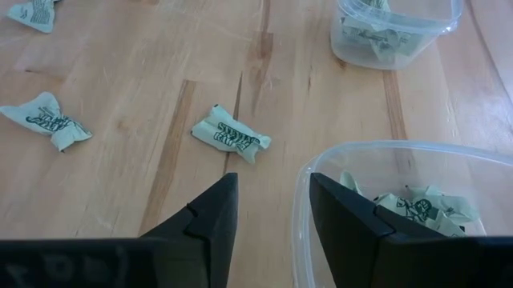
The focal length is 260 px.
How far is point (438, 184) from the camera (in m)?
0.18
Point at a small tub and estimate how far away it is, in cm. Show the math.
Pixel: (383, 30)
Edges: (330, 34), (440, 34)
Size in the image = 440 - 330 = 110 px
Actual size ≈ 8.1 cm
Distance from the camera = focal length * actual size / size in the image = 260 * 8.1 / 110 = 19.1 cm
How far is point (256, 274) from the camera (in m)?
0.15
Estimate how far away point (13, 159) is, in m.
0.17
